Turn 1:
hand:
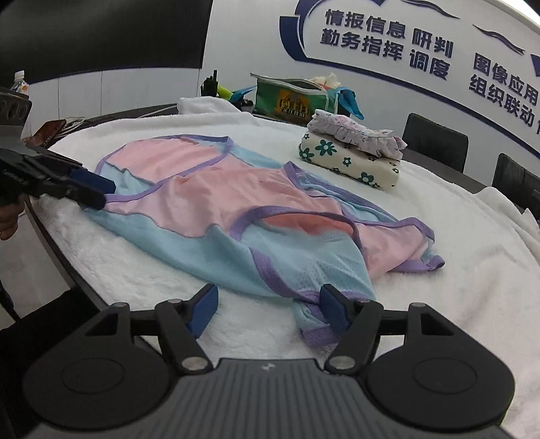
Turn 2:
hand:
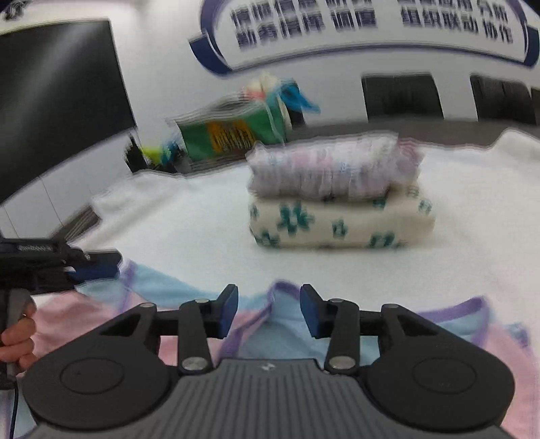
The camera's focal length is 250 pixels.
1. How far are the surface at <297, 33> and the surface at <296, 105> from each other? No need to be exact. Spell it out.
seventy-four inches
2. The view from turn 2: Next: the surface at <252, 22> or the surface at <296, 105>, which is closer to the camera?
the surface at <296, 105>
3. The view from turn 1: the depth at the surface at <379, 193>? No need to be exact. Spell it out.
fifteen inches
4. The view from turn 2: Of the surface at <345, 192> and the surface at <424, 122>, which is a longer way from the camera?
the surface at <424, 122>
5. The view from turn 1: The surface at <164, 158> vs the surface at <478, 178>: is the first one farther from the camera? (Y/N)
N
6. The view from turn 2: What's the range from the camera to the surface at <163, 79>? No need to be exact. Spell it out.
ninety-four inches
